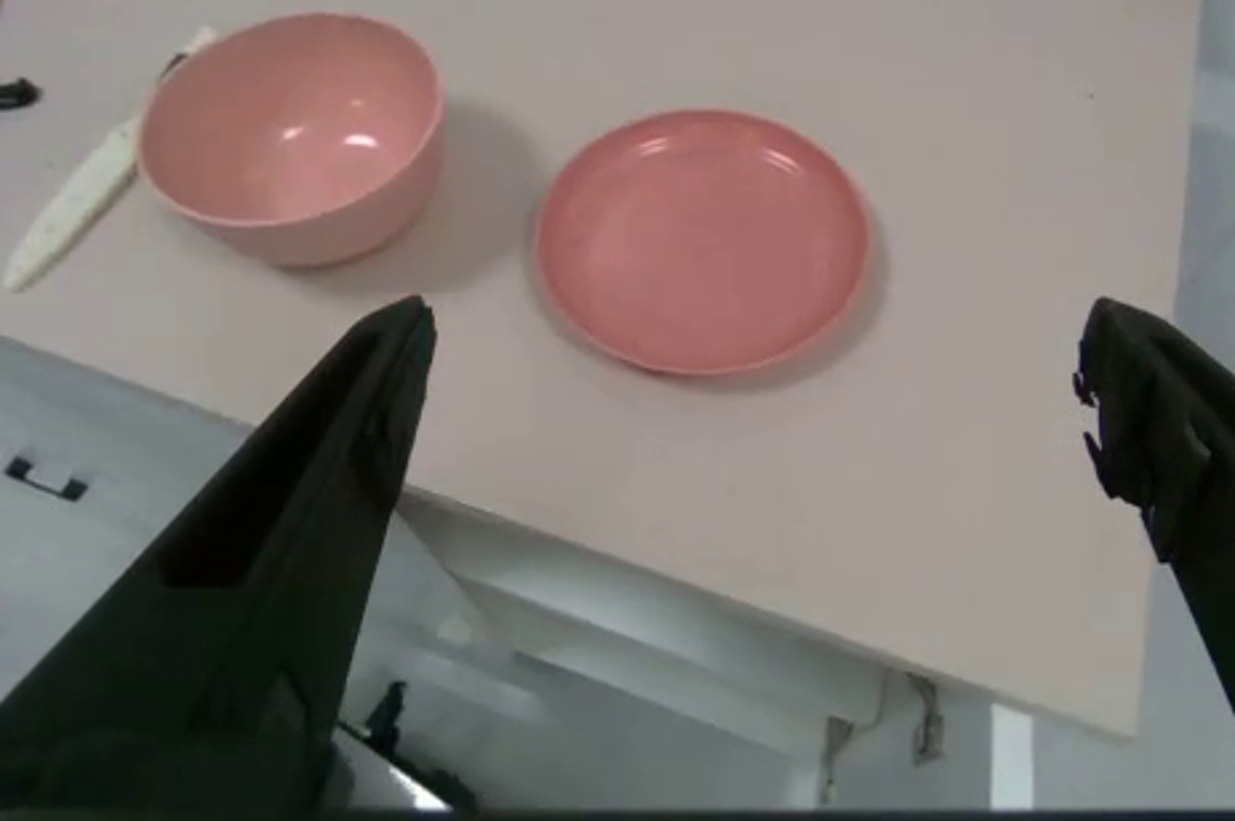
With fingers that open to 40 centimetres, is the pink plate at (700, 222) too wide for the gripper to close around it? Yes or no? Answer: no
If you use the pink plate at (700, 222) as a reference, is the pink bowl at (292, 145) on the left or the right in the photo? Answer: left
